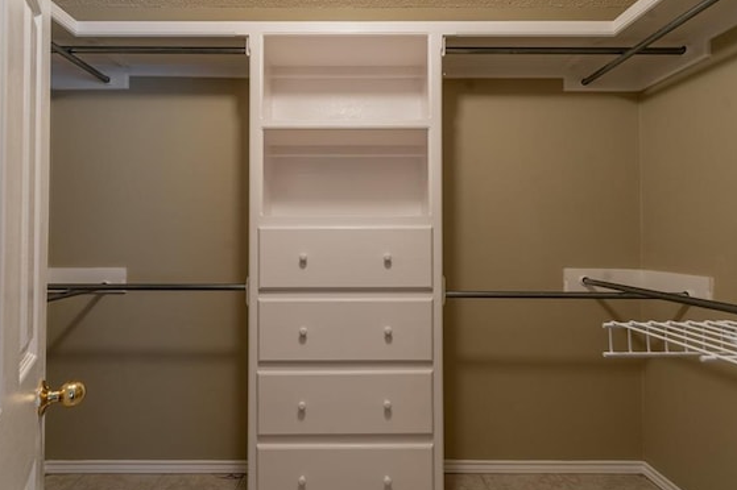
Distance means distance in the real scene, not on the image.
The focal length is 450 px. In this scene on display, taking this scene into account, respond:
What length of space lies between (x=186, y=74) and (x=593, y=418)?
240 centimetres

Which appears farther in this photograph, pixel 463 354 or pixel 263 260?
pixel 463 354

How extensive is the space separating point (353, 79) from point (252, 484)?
1599mm

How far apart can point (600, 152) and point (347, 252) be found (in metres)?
1.30

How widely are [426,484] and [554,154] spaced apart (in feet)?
4.87

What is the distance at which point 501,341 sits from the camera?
6.75ft

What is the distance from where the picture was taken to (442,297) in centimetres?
162

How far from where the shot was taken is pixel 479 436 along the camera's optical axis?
6.72 feet

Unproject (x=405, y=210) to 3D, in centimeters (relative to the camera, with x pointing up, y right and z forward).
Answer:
(15, 15, 189)

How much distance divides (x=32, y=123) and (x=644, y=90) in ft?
7.52

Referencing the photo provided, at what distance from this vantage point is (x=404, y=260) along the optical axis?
5.24ft

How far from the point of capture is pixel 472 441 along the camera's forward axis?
2.04m

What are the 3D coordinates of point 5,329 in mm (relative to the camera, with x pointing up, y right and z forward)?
(-97, -412, 493)

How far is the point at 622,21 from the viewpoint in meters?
1.61

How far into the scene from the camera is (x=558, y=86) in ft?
6.82

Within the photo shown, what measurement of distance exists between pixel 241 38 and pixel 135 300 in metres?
1.22

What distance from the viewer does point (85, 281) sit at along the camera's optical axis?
1.97m

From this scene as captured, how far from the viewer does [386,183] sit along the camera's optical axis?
1.89 meters

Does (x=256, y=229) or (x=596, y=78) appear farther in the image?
(x=596, y=78)

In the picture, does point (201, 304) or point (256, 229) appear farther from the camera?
point (201, 304)

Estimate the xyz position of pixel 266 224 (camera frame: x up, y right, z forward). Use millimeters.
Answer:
(72, -361, 1580)
